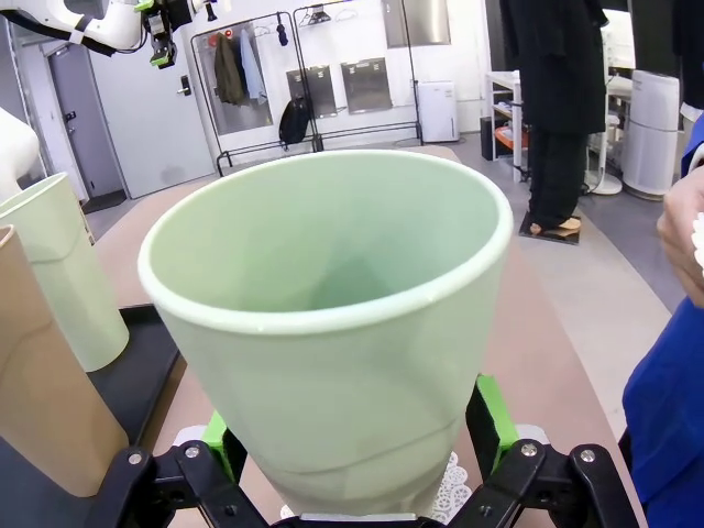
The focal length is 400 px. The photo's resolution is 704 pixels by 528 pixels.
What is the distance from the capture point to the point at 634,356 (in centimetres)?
120.6

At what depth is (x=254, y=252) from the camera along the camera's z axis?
0.389 feet

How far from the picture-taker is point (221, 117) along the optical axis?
3598 mm

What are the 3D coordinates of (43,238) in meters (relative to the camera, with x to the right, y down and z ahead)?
(-0.222, -0.027, 0.221)

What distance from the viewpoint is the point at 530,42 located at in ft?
4.810

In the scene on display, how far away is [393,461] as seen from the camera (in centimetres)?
8.4

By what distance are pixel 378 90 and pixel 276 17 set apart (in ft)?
3.933

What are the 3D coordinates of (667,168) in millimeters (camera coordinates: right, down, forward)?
(2047, -706, 1971)

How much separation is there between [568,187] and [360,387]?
6.700ft

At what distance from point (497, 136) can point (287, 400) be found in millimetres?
3057

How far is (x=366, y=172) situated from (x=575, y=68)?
1807 mm

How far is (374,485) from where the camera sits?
9.0cm

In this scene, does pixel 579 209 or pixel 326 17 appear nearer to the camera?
pixel 579 209

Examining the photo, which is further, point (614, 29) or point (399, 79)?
point (399, 79)

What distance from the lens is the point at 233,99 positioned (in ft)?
11.021

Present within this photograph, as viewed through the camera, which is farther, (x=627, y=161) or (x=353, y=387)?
(x=627, y=161)

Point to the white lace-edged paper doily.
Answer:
(449,492)

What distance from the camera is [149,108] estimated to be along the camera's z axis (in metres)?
3.395
